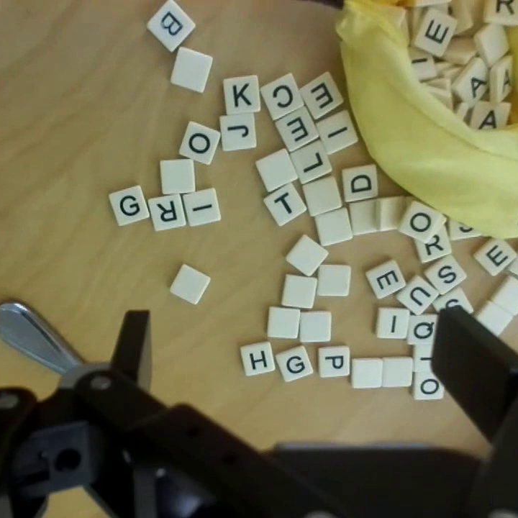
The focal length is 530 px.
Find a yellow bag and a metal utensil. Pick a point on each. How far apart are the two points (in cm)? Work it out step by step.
Yellow bag: at (511, 178), depth ≈ 26.2 cm
Metal utensil: at (21, 328), depth ≈ 31.7 cm
Offset in the image plane ≈ 27.3 cm
Depth offset = 31.7 - 26.2 = 5.5 cm
Distance = sqrt(offset in the image plane^2 + depth offset^2) = sqrt(27.3^2 + 5.5^2) = 27.8 cm
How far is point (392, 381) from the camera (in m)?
0.34
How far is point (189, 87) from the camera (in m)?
0.29
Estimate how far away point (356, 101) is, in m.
0.27
